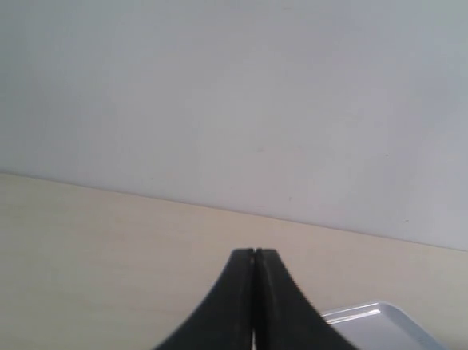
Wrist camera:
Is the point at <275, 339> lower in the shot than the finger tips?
Yes.

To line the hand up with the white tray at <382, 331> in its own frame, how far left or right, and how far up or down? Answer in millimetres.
It's 161 millimetres right and 293 millimetres down.

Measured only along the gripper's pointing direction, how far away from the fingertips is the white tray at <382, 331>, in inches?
11.9 inches more.

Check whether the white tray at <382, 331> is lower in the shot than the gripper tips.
Yes.

